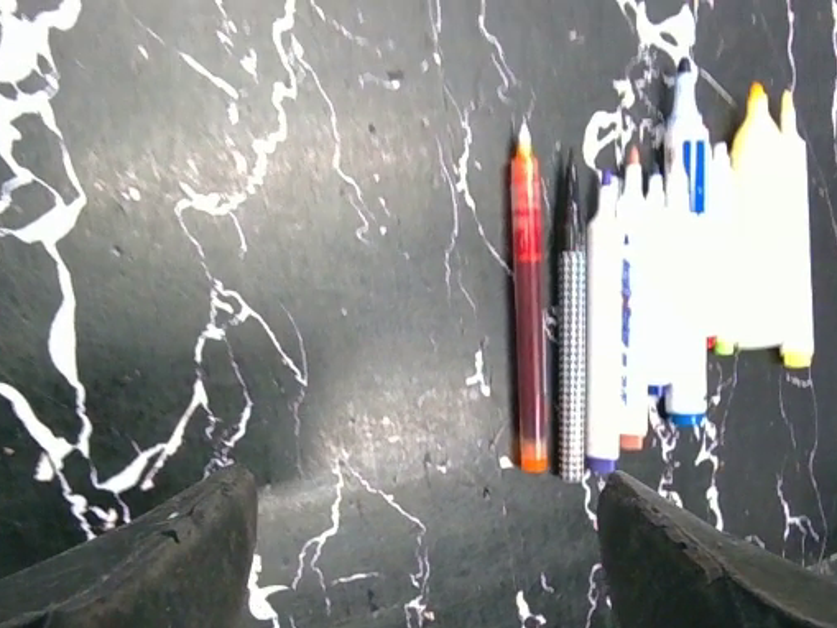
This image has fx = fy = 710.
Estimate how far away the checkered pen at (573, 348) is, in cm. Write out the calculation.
Actual size ≈ 12.0 cm
Endpoints: (573, 152), (573, 480)
Size in the image = 480 − 152 = 328 px
Distance from the camera = focal length × actual size ÷ size in the image = 710 × 12.0 ÷ 328 = 26.0 cm
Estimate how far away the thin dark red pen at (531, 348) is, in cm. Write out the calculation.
Actual size ≈ 12.3 cm
Endpoints: (524, 124), (535, 472)
Size in the image = √((535 − 524)² + (472 − 124)²) = 348 px
Distance from the camera = focal length × actual size ÷ size in the image = 710 × 12.3 ÷ 348 = 25.1 cm
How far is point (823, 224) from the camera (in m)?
0.31
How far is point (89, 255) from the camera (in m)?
0.20
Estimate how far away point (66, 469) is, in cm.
20.5
